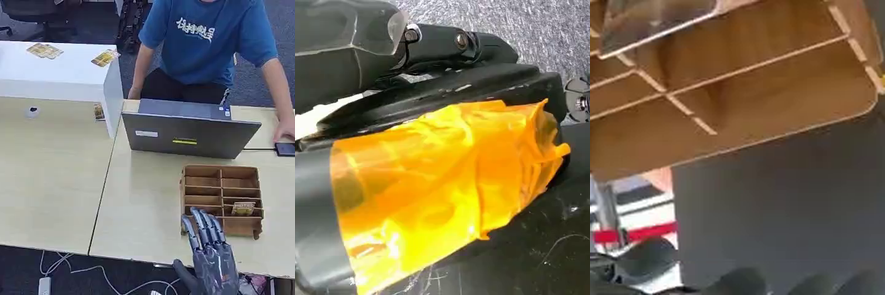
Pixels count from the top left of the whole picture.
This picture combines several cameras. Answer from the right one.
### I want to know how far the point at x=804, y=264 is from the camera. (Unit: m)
The camera is 0.417 meters from the point at x=804, y=264.

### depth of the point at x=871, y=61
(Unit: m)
0.312 meters.

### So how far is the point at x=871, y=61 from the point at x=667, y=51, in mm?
Approximately 108 millimeters.

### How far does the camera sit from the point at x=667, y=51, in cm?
Looks like 32.8 centimeters.

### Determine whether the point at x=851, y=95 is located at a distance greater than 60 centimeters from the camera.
no

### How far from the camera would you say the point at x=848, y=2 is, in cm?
30.0 centimeters, roughly.

